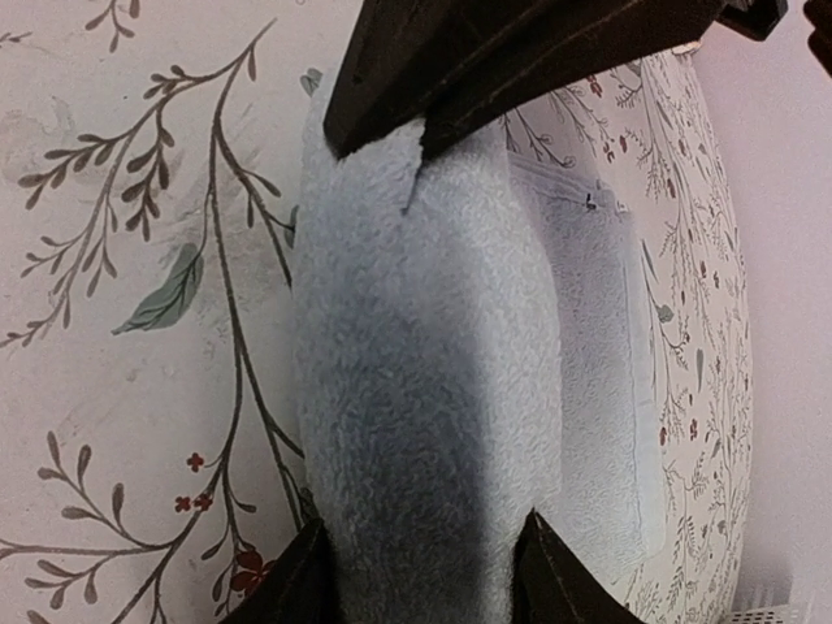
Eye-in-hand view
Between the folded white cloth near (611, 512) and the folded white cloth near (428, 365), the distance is 6.4 inches.
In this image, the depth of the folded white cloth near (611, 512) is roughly 7.2 inches.
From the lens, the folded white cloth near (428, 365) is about 3.2 inches away.
